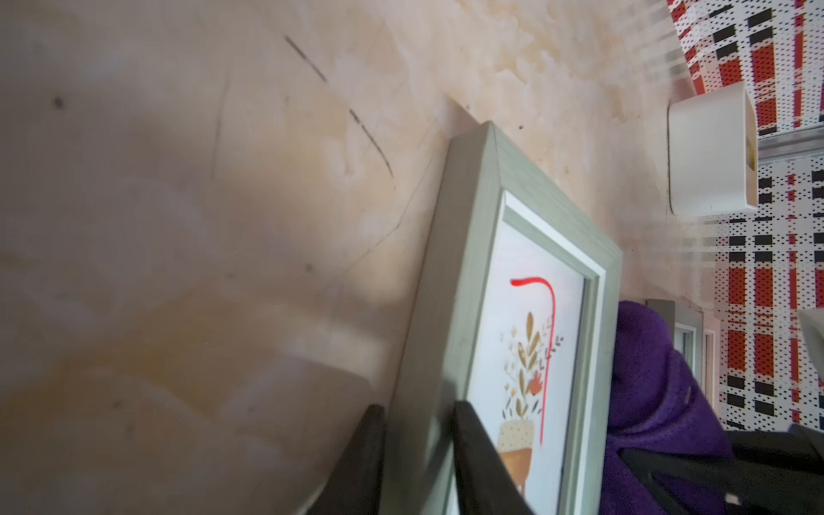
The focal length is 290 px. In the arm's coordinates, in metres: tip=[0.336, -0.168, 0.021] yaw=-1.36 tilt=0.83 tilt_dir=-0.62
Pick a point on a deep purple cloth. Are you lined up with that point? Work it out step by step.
Deep purple cloth: pixel (662, 417)
Spot straight below the gripper: (413, 417)
Error right in the picture: about 0.152 m
Error up in the picture: about -0.032 m
Picture right, in the arm's axes = (cos(yaw), sin(yaw)) = (cos(-1.36), sin(-1.36)) = (0.209, -0.978)
Picture up, in the arm's axes = (-sin(yaw), cos(yaw)) = (0.978, 0.209)
Move = error right * picture right + error up * picture up = 0.152 * (0.209, -0.978) + (-0.032) * (0.978, 0.209) = (0.000, -0.155) m
Target = tip + move = (0.336, -0.168) + (0.000, -0.155) = (0.336, -0.323) m
Length of the move = sqrt(0.000^2 + (-0.155)^2) = 0.155 m
Lined up (within 0.02 m)? 0.155 >= 0.02, so no
